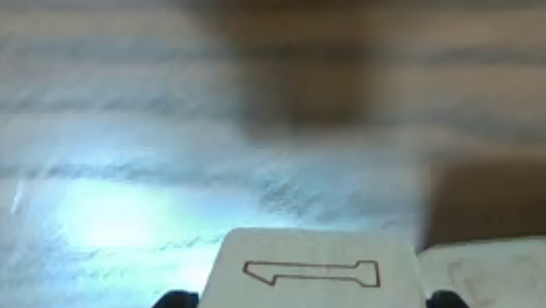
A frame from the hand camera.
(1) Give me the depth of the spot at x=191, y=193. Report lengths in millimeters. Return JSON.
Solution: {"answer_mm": 146}
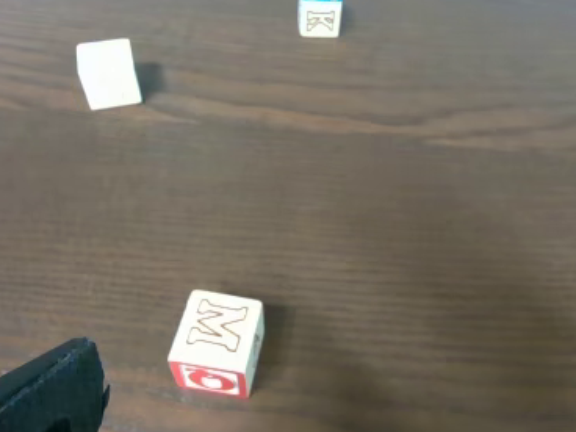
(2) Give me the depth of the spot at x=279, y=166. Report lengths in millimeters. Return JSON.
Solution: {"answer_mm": 293}
